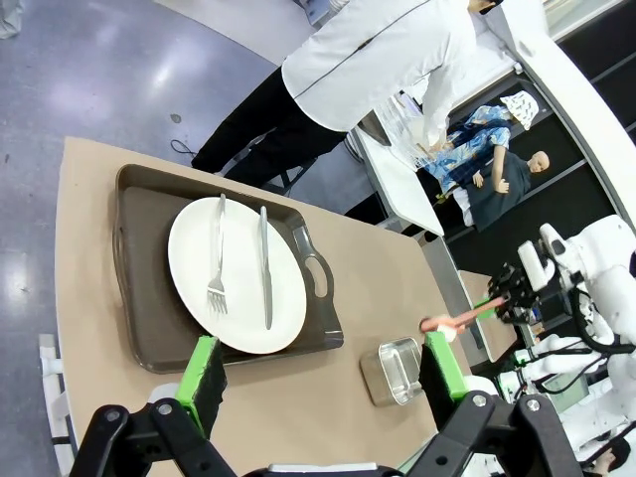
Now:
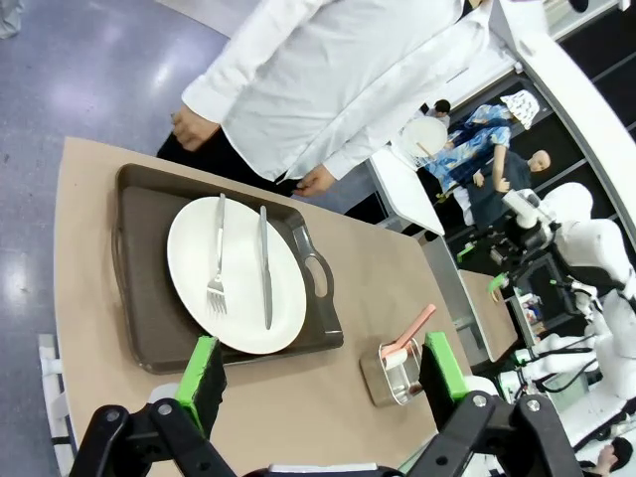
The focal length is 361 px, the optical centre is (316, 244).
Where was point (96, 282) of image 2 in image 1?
[97, 282]
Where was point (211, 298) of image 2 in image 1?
[211, 298]
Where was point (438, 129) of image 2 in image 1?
[438, 130]
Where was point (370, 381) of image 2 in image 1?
[369, 381]
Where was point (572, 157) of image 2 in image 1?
[572, 158]
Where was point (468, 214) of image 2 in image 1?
[468, 214]
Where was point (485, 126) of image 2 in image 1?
[484, 127]
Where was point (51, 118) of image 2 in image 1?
[51, 118]
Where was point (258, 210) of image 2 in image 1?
[259, 210]
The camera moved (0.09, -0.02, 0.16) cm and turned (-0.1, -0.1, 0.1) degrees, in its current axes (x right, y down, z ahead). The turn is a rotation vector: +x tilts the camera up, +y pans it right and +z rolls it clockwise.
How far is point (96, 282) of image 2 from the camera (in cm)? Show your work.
Match in image 1: (97, 282)
Lens distortion: too large to triangulate
Estimated depth ≈ 36.4 cm
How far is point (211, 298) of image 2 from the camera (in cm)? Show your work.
Match in image 1: (211, 298)
Lens distortion: small
With the camera's turn undone = (211, 298) rotated by (0.1, 0.1, -0.1) degrees = (212, 298)
Parallax in x = 212 - 211 = 1 px, too small to triangulate
Estimated depth ≈ 47.0 cm
